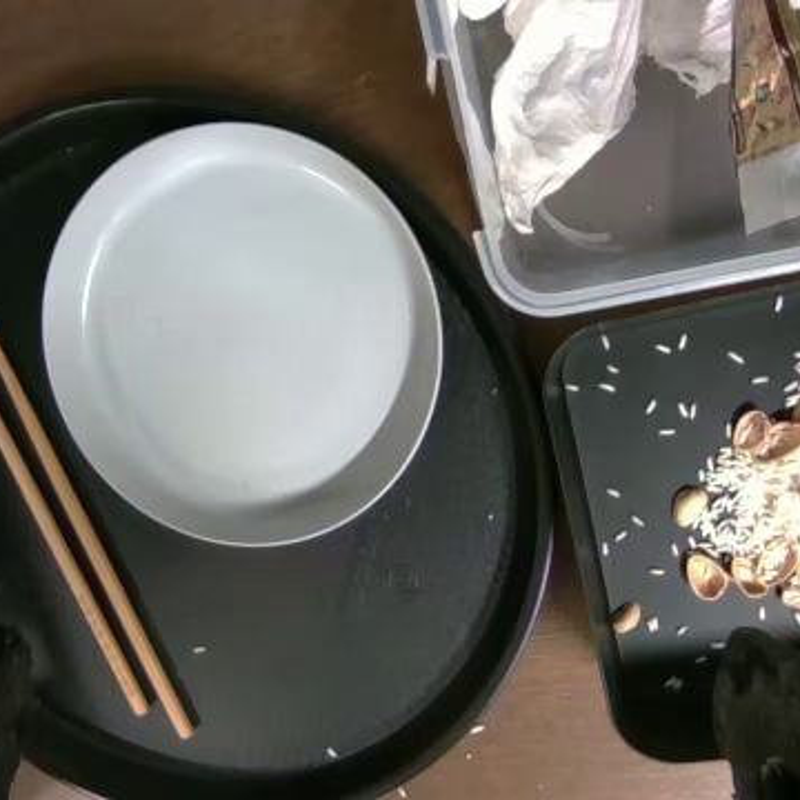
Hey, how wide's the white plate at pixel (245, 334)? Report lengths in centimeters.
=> Roughly 18.5 cm.
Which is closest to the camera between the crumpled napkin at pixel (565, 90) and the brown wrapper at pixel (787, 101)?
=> I'd say the brown wrapper.
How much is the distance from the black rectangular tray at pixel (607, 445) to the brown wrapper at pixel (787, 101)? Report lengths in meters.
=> Looks like 0.150 m.
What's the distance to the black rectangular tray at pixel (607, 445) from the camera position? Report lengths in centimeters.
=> 31.5 cm.
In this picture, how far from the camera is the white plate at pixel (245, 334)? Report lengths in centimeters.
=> 33.5 cm.
